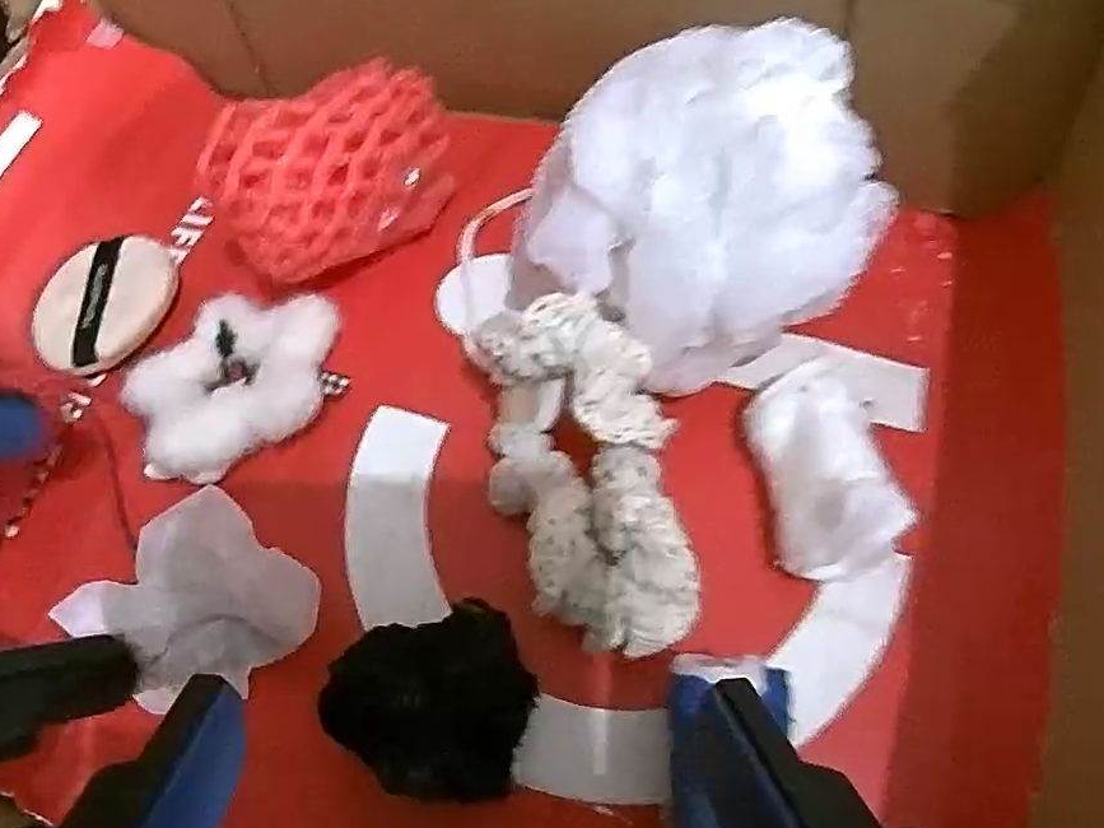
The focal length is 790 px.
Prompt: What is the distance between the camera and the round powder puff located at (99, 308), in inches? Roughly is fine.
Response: 9 inches.

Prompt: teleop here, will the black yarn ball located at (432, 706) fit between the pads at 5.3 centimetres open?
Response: Yes.

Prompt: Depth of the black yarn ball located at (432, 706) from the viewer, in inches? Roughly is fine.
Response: 5 inches.

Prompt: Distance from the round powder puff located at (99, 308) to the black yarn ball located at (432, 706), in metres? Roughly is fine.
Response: 0.17 metres.

